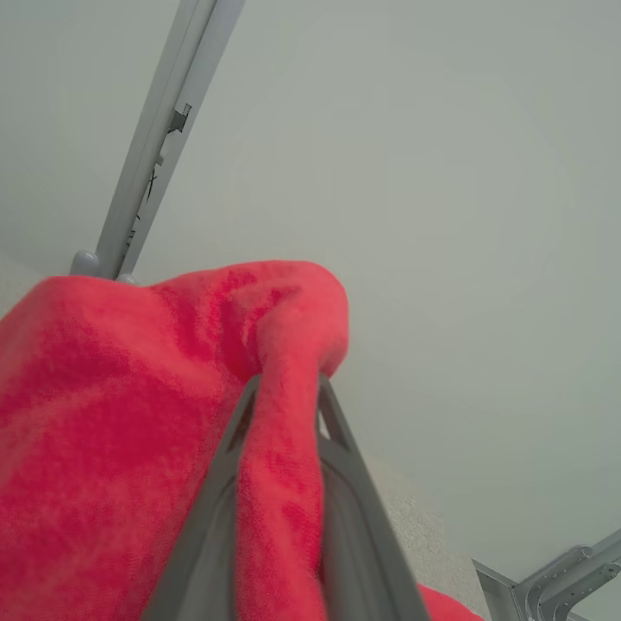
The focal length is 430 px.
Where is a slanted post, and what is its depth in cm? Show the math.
Location: (158, 146)
Endpoints: (135, 127), (182, 147)
Size in pixels = √((182 - 135)² + (147 - 127)²) = 51 px
Physical size ≈ 6.8 cm
Distance from the camera = focal length × physical size / size in pixels = 430 × 6.8 / 51 = 57.3 cm
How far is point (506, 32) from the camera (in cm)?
46.6
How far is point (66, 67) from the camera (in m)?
0.541
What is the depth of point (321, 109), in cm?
52.5
